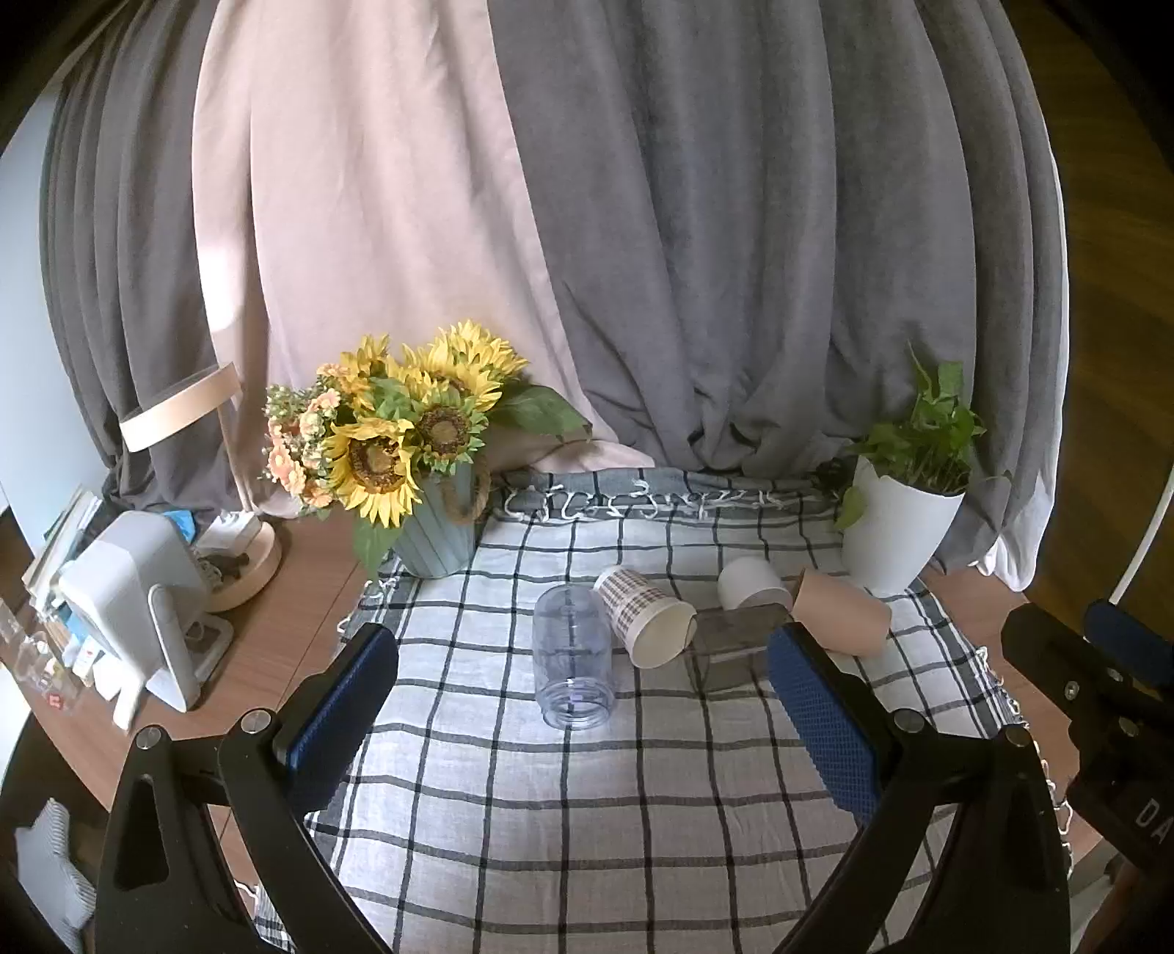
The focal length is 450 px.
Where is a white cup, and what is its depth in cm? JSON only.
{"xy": [654, 624], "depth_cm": 37.2}
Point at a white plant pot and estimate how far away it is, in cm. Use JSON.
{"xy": [902, 525], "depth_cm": 38.6}
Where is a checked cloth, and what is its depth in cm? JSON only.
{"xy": [687, 826], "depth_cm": 26.6}
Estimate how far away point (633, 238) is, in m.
0.402
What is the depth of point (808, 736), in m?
0.079
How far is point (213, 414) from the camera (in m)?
0.597
